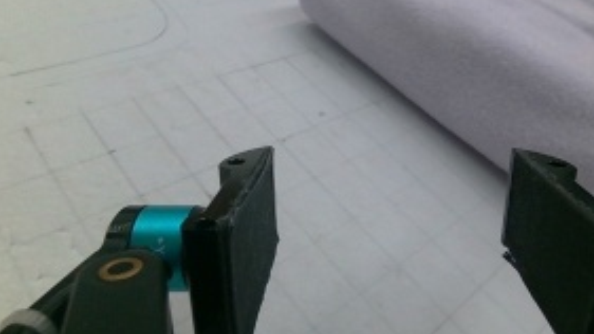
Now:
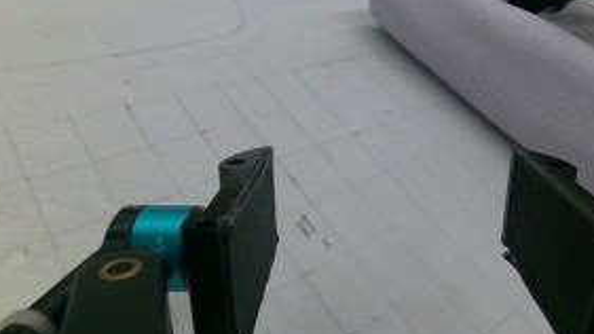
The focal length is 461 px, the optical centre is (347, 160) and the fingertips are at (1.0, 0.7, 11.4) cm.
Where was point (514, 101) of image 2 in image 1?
[448, 95]
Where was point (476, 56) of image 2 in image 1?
[406, 49]
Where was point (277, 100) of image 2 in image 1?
[199, 110]
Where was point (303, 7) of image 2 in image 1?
[233, 7]
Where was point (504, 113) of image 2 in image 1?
[441, 107]
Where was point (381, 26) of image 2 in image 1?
[315, 22]
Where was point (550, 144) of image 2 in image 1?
[488, 138]
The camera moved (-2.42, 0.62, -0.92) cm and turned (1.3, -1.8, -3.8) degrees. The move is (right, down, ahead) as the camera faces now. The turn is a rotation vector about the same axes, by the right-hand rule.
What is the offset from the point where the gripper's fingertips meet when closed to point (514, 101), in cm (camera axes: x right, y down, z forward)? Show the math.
Same point in image 1: (448, 95)
Lens distortion: small
Corrected for the turn = (448, 95) rotated by (-1.3, 1.8, 3.8) degrees = (467, 113)
Disparity in x = 467 - 514 = -47 px
Pixels from centre = 467 - 347 = 120 px
Depth = (focal length * move right - pixels from centre * move ahead) / disparity = (461 * (-2.42) - 120 * (-0.92)) / (-47) = (-1115.62 - (-110.4)) / (-47) = -1005.22 / (-47) = 21.4 cm
Right of the camera = (x - centre x) * depth / focal length = (514 - 347) * 21.4 / 461 = 7.8 cm
Down from the camera = (y - centre y) * depth / focal length = (101 - 160) * 21.4 / 461 = -2.7 cm
From the fingertips = (right, down, depth) - fingertips = (7.8, -2.7, 21.4) - (1.0, 0.7, 11.4) = (6.8, -3.4, 10.0) cm
Between the fingers? no
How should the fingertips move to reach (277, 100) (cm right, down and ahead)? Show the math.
Same point in image 1: (199, 110)
Lens distortion: small
Corrected for the turn = (199, 110) rotated by (-1.3, 1.8, 3.8) degrees = (218, 112)
Disparity in x = 218 - 277 = -59 px
Pixels from centre = 218 - 347 = -129 px
Depth = (focal length * move right - pixels from centre * move ahead) / disparity = (461 * (-2.42) - (-129) * (-0.92)) / (-59) = (-1115.62 - 118.68) / (-59) = -1234.3 / (-59) = 20.9 cm
Right of the camera = (x - centre x) * depth / focal length = (277 - 347) * 20.9 / 461 = -3.2 cm
Down from the camera = (y - centre y) * depth / focal length = (100 - 160) * 20.9 / 461 = -2.7 cm
From the fingertips = (right, down, depth) - fingertips = (-3.2, -2.7, 20.9) - (1.0, 0.7, 11.4) = (-4.2, -3.4, 9.5) cm
Between the fingers? no
